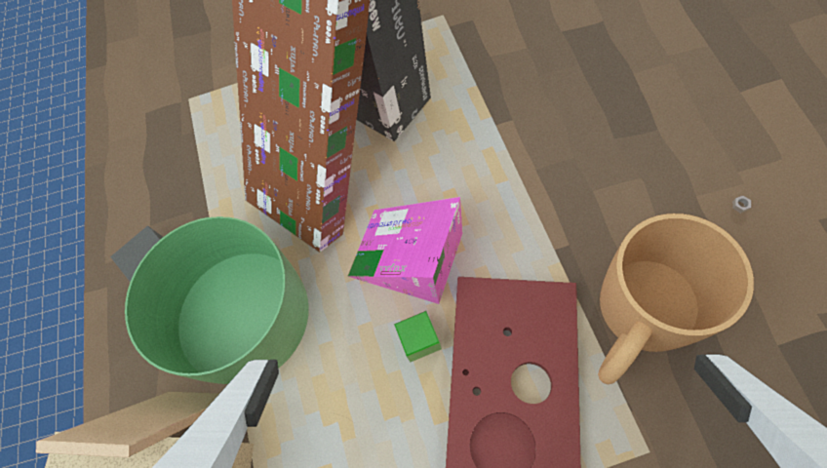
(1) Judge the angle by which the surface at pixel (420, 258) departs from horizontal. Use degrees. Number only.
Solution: 40
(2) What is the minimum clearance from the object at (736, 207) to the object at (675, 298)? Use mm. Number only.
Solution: 63
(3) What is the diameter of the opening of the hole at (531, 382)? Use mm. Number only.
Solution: 25
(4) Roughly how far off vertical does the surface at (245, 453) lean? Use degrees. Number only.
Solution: 0
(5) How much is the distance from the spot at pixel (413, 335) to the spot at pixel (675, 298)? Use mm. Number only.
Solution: 172
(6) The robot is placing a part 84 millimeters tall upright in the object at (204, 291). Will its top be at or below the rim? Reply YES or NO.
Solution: NO
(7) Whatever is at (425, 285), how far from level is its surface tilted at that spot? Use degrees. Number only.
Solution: 90
